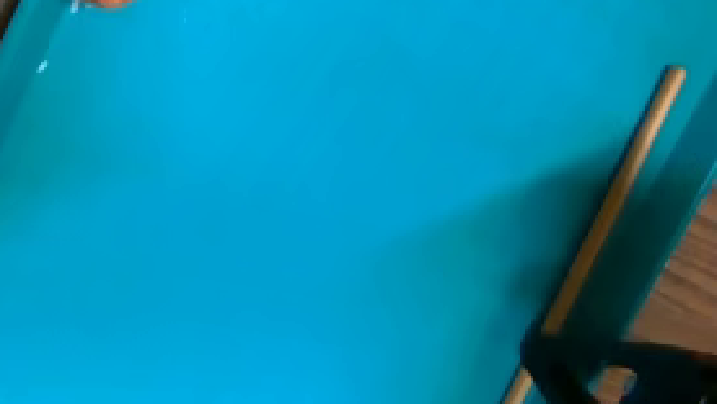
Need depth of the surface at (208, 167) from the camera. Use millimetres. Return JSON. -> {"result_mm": 324}
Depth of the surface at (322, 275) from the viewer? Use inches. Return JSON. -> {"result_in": 14.1}
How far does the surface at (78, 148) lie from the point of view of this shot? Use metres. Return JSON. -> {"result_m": 0.300}
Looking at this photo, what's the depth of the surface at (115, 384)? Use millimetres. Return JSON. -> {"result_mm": 334}
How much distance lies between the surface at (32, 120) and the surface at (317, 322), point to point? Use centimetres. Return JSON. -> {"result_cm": 14.8}
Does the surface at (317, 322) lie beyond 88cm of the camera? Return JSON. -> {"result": false}
